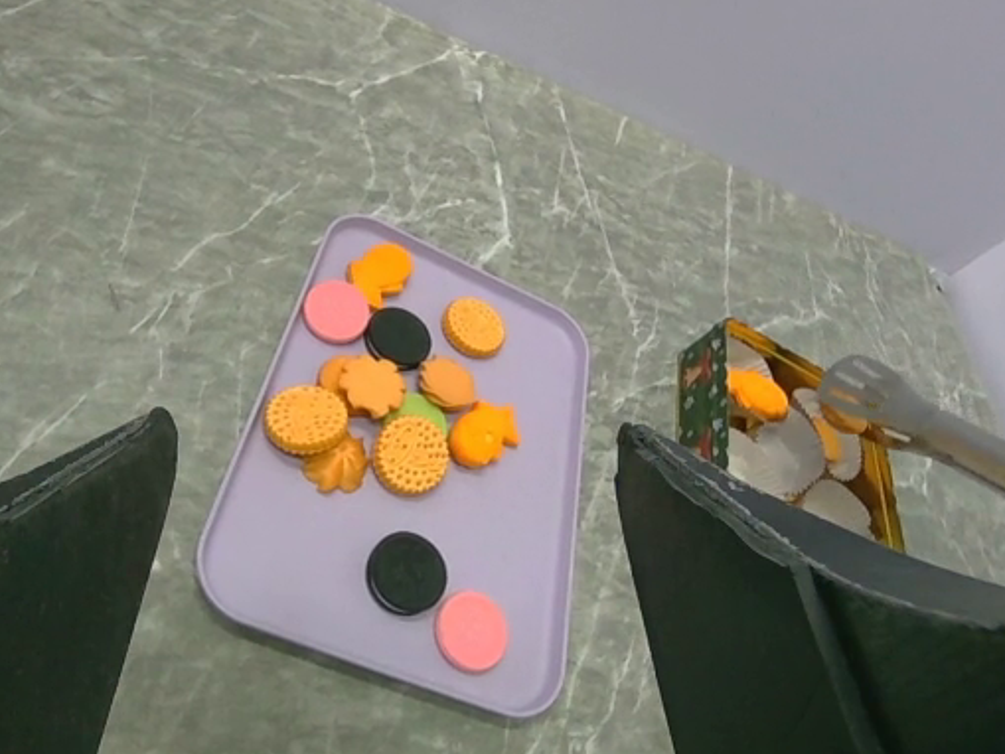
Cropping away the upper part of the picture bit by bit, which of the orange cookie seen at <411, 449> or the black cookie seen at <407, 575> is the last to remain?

the black cookie

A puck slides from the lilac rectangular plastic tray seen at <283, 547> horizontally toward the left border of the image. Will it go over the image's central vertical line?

no

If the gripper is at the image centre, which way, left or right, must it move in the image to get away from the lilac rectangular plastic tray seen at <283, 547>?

right

